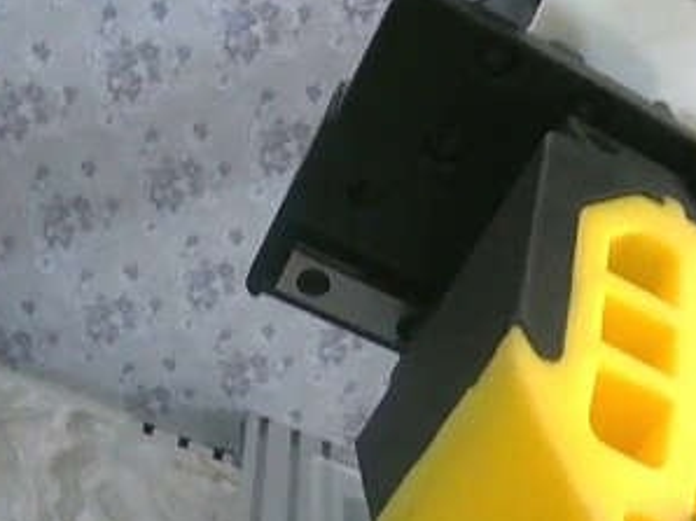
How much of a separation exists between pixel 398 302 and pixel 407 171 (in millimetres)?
28

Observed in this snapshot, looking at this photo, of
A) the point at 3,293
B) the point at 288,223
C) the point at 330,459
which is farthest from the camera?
the point at 330,459

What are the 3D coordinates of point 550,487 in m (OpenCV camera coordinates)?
(0.021, 0.023, 0.091)

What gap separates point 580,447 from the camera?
0.092 m

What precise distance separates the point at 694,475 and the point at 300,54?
0.607 m

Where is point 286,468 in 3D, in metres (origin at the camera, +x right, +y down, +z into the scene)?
(-0.051, 0.172, 0.760)

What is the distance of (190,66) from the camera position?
67.6 cm

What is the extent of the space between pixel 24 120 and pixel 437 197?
0.599 metres

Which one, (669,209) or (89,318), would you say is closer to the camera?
(669,209)

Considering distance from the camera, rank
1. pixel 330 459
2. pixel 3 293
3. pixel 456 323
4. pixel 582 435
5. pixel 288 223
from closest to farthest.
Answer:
pixel 582 435 → pixel 456 323 → pixel 288 223 → pixel 3 293 → pixel 330 459

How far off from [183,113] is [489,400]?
2.033ft

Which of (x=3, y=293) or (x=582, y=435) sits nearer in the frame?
(x=582, y=435)

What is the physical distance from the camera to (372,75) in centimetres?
13.9

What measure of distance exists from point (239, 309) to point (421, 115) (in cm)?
63.2

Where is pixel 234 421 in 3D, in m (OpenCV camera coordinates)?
(-0.097, 0.141, 0.807)

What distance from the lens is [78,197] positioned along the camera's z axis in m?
0.717

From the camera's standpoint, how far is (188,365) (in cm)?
78.3

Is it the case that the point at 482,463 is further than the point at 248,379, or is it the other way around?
the point at 248,379

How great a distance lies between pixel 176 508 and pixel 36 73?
0.318 m

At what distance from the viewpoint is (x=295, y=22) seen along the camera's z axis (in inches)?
26.16

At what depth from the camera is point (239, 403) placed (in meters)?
0.801

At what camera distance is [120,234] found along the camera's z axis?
73.0cm

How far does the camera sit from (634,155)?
130 mm
